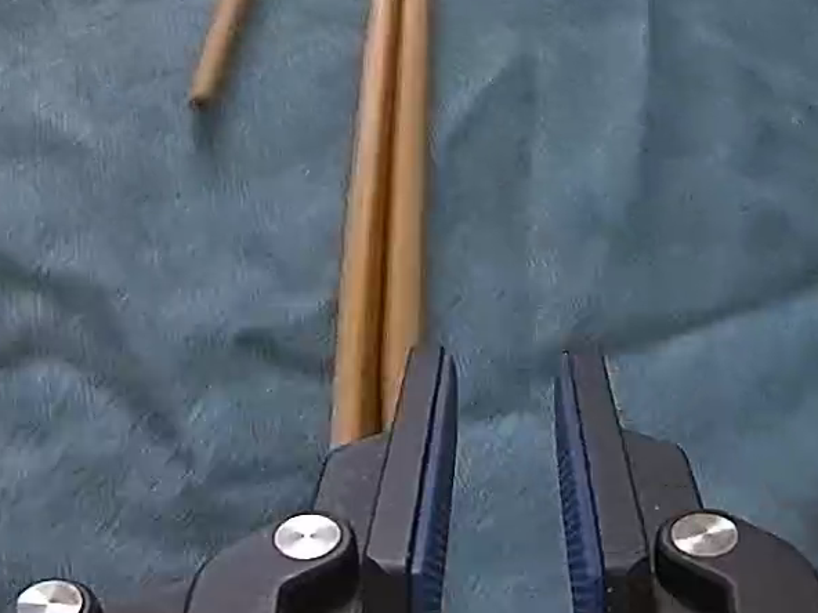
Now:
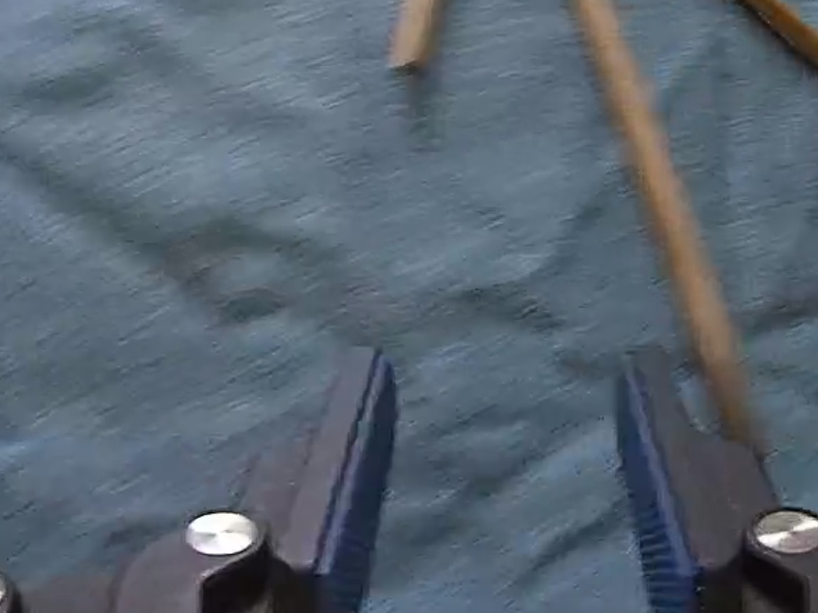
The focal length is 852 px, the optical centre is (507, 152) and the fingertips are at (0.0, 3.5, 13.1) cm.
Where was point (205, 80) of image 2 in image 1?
out of view
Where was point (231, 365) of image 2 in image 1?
out of view
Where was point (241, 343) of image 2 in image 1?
[7, 391]
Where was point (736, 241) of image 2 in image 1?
[529, 277]
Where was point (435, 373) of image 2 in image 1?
[205, 423]
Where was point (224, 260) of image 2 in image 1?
out of view
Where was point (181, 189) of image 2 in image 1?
out of view
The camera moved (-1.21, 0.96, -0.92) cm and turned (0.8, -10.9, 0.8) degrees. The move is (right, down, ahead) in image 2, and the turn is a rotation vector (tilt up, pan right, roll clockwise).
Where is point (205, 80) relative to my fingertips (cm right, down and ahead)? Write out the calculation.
In image 1: out of view, so can't triangulate
Depth: about 17.8 cm
Right of the camera: about -6.6 cm
Down from the camera: about -1.6 cm
Offset = (right, down, depth) - fingertips = (-6.6, -1.6, 17.8) - (0.0, 3.5, 13.1) = (-6.6, -5.1, 4.7) cm
Between the fingers? no
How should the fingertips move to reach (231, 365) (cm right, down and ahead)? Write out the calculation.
In image 1: out of view, so can't triangulate
Depth: about 14.5 cm
Right of the camera: about -5.0 cm
Down from the camera: about 3.9 cm
Offset = (right, down, depth) - fingertips = (-5.0, 3.9, 14.5) - (0.0, 3.5, 13.1) = (-5.0, 0.4, 1.4) cm
Between the fingers? maybe
